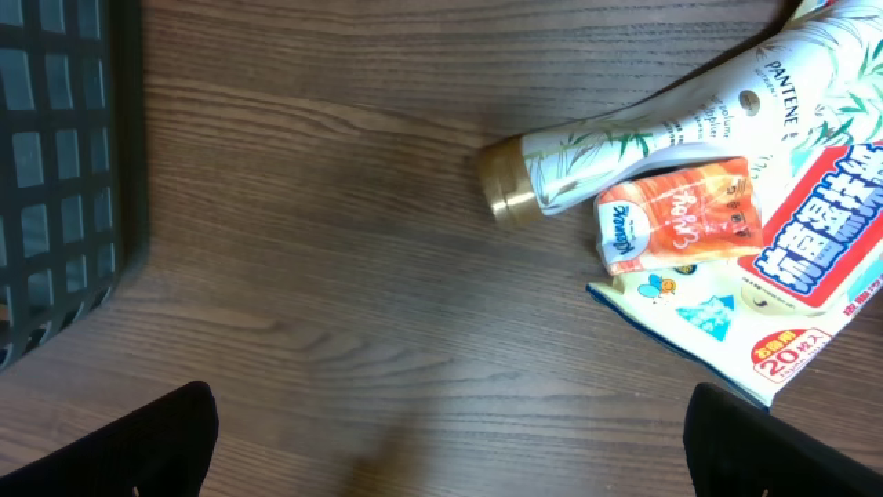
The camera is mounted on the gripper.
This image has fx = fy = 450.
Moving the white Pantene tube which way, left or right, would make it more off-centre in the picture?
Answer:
Right
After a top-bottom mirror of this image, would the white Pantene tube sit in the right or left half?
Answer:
Right
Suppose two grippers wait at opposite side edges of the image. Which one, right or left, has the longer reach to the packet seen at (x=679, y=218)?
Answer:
Left
